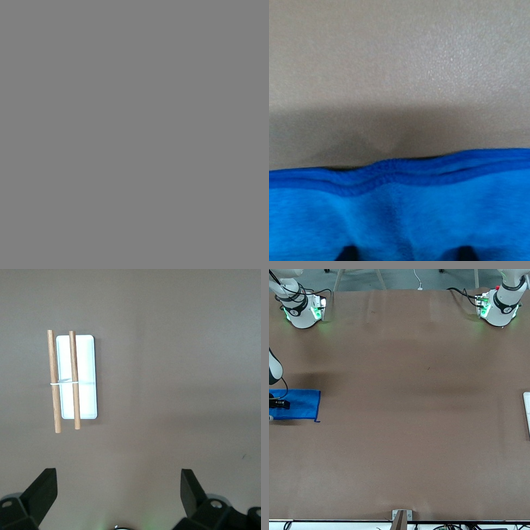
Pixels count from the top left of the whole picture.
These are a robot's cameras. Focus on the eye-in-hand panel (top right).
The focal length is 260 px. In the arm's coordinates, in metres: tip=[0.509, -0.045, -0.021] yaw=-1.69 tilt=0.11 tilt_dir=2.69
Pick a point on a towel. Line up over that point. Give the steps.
Towel: pixel (411, 221)
Going straight down, the gripper lands at: (408, 256)
Gap right in the image ≈ 0.004 m
Gap up in the image ≈ 0.031 m
Image right, in the arm's axes = (cos(yaw), sin(yaw)) = (cos(-1.69), sin(-1.69)) = (-0.119, -0.993)
Image up, in the arm's axes = (-sin(yaw), cos(yaw)) = (0.993, -0.119)
Move = gap right × image right + gap up × image up = 0.004 × (-0.119, -0.993) + 0.031 × (0.993, -0.119) = (0.030, -0.008) m
New position = tip + move = (0.509, -0.045) + (0.030, -0.008) = (0.539, -0.053) m
Distance to move = √(0.030² + (-0.008)²) = 0.031 m
Lined up already (within 0.02 m)? 0.031 ≥ 0.02, so no
